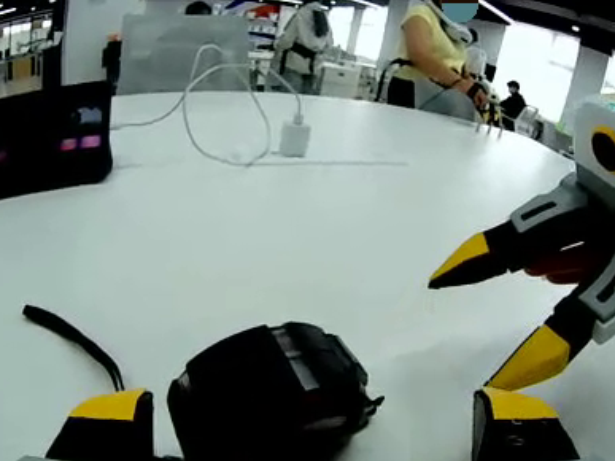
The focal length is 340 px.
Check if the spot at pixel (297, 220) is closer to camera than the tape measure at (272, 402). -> no
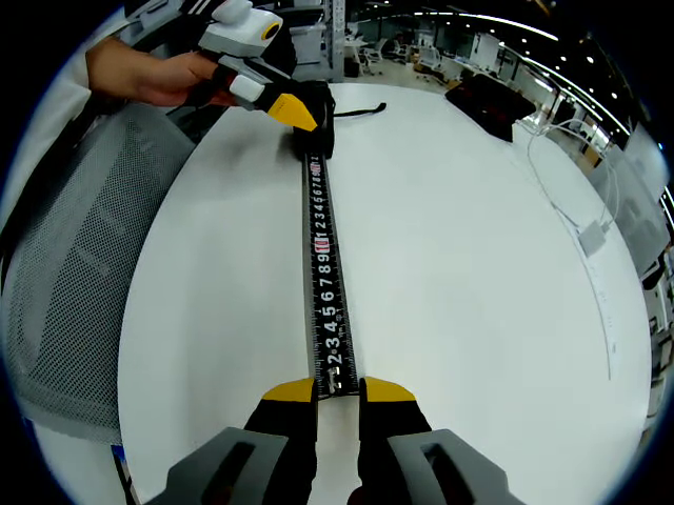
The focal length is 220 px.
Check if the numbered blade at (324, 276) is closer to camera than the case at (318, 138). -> yes
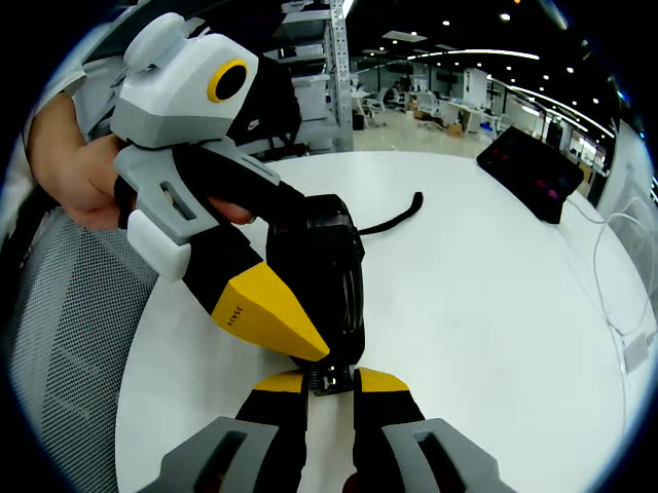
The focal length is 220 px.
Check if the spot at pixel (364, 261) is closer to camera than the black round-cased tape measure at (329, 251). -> no
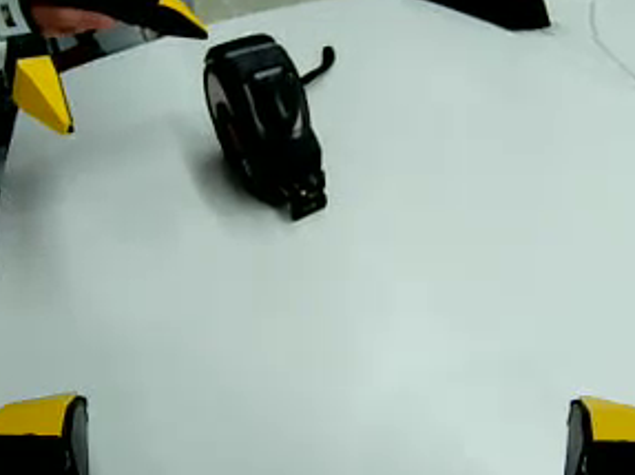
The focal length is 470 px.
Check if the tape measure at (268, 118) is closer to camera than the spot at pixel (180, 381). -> no
